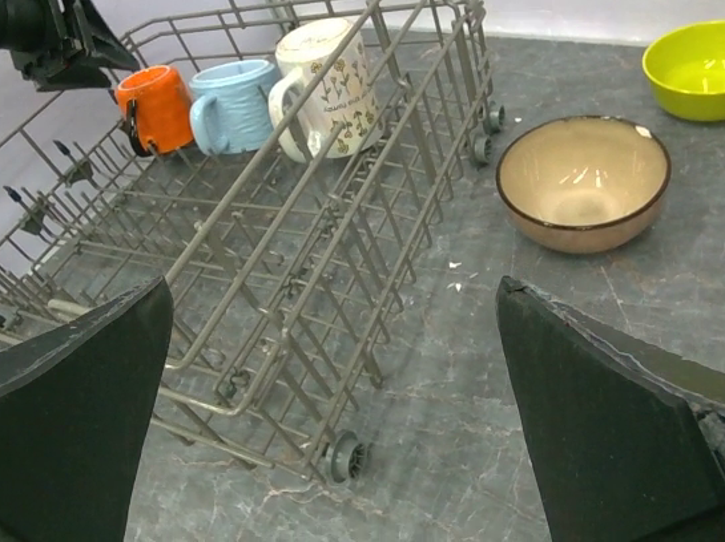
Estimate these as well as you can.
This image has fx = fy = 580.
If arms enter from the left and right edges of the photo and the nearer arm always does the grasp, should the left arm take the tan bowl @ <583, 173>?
No
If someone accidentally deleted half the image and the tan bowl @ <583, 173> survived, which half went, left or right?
Left
